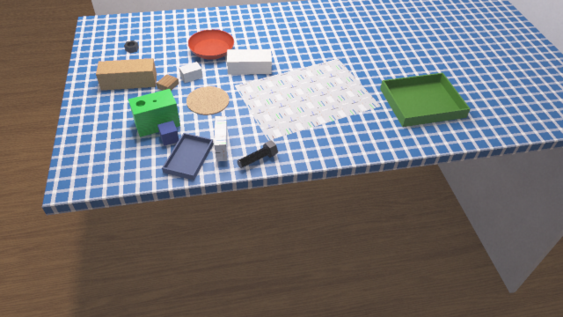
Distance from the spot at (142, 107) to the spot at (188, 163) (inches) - 6 inches
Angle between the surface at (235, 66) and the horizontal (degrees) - 89 degrees
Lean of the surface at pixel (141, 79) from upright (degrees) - 0 degrees
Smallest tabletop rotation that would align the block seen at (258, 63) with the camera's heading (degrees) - 85 degrees
